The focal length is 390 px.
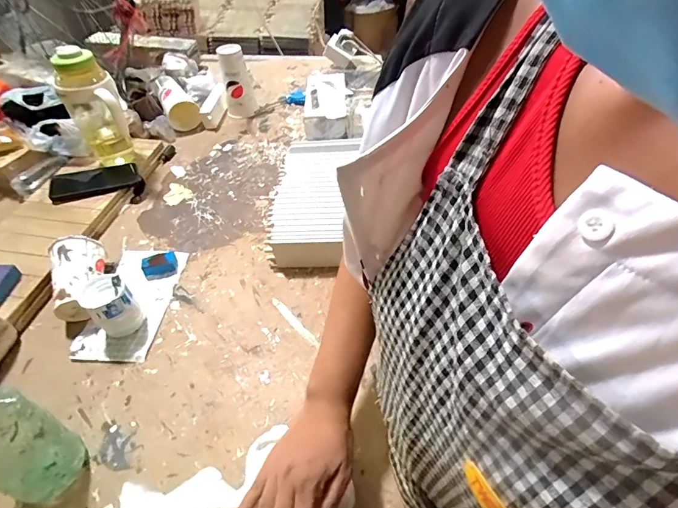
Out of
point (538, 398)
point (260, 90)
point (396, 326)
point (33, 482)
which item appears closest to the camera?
point (538, 398)

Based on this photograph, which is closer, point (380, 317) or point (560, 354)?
point (560, 354)

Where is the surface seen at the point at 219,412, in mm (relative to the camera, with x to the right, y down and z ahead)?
(-164, 219, 545)

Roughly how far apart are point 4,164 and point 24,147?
5.6cm

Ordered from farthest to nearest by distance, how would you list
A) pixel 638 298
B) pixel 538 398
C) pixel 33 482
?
1. pixel 33 482
2. pixel 538 398
3. pixel 638 298

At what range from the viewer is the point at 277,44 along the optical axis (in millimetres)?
1746

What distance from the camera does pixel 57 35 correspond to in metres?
1.43

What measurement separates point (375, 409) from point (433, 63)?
427mm

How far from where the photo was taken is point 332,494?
38.1cm

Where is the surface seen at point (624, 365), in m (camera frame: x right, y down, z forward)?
(0.117, 0.046, 0.162)

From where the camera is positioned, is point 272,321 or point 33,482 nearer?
point 33,482

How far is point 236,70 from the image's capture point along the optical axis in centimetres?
107.3

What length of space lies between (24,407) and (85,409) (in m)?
0.15

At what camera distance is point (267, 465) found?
40.4 cm

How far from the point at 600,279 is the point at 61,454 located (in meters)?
0.59

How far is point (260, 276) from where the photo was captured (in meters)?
0.71

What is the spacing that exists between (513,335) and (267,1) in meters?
2.75

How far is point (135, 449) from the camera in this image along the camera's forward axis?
51.7cm

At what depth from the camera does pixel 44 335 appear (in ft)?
2.17

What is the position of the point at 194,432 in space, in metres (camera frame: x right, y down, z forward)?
(-0.193, 0.238, 0.527)

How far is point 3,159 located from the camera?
90.3cm

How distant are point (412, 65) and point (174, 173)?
2.766 feet

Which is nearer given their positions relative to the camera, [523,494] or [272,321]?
[523,494]
